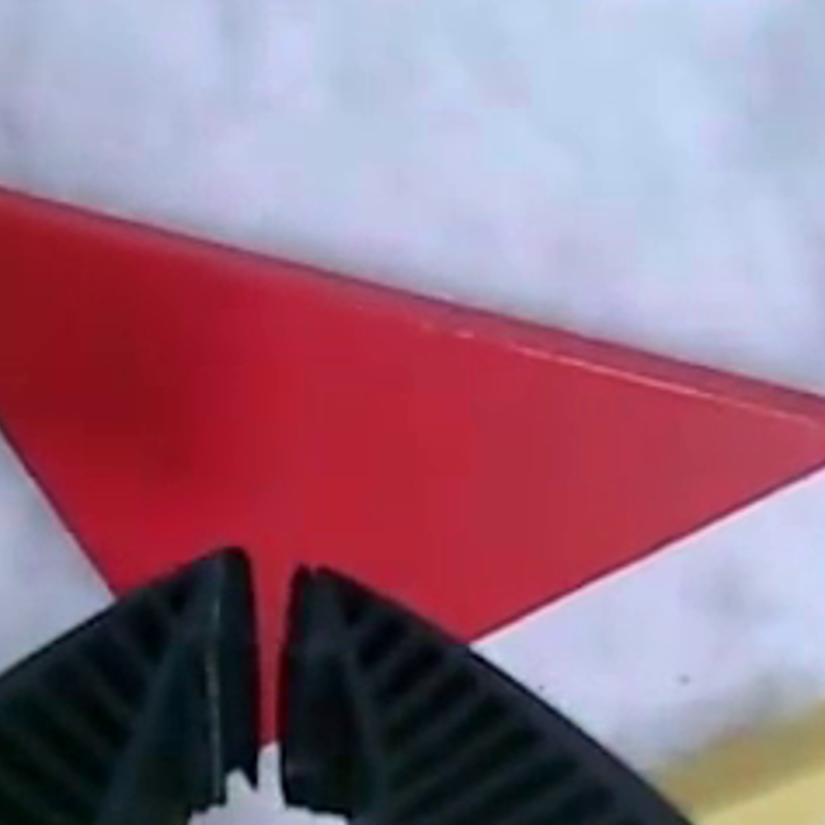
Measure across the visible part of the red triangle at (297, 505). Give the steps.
True size: about 3.5 cm
Endpoints: (264, 638), (354, 281)
Apparent size = sqrt((354 - 264)^2 + (638 - 281)^2) = 368 px
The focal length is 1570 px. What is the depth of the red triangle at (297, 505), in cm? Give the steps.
Depth = focal length * true size / apparent size = 1570 * 3.5 / 368 = 14.9 cm
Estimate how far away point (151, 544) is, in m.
0.14
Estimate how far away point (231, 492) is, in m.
0.14
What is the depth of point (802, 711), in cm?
15.6
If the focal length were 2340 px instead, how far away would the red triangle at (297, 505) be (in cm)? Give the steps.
Depth = focal length * true size / apparent size = 2340 * 3.5 / 368 = 22.3 cm
